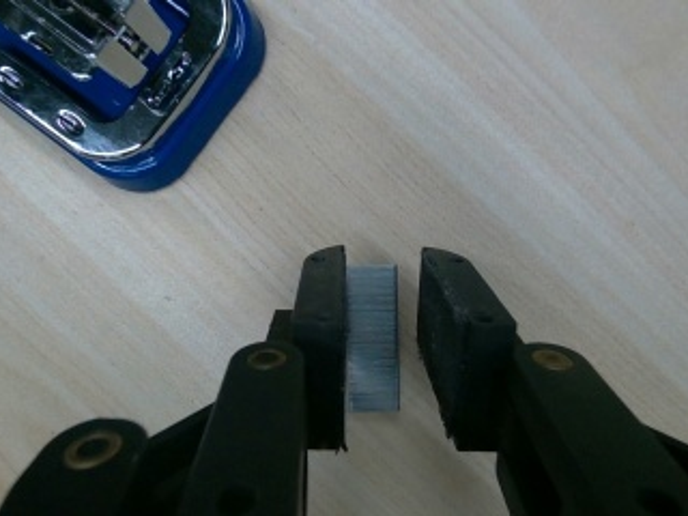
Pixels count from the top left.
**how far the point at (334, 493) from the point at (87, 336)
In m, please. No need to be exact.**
0.07 m

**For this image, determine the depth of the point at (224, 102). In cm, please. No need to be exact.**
12 cm

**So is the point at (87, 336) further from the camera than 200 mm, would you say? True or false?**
False

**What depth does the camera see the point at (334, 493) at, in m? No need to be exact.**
0.11 m

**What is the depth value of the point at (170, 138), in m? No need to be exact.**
0.12 m

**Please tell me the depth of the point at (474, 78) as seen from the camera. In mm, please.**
128 mm

